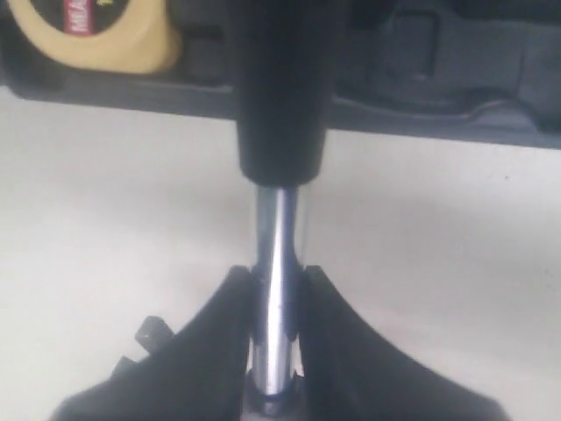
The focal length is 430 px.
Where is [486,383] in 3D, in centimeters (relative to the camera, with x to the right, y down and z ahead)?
(8.7, 8.1, 18.4)

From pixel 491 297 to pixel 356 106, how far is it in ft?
0.322

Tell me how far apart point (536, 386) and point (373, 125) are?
132 mm

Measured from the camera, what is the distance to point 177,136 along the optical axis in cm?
18.9

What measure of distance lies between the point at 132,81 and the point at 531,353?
0.617 feet

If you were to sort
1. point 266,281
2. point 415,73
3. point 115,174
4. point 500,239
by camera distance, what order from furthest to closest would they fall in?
point 115,174, point 500,239, point 415,73, point 266,281

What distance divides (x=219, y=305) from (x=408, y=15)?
10.0 cm

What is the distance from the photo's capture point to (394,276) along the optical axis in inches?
7.16

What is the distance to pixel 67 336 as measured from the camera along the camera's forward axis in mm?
235

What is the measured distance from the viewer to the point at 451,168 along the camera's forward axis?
16.5 centimetres

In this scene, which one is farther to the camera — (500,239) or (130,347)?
(130,347)

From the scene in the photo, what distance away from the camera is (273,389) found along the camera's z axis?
11.7cm

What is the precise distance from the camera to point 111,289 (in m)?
0.219

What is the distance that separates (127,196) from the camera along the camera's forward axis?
20.3 centimetres

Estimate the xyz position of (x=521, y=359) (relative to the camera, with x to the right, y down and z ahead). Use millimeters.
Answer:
(99, 69, 178)

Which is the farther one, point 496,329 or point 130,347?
point 130,347

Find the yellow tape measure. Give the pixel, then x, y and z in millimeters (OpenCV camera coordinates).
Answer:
[97, 39], at (-62, -52, 150)

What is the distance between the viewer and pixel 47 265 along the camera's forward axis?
0.227 meters
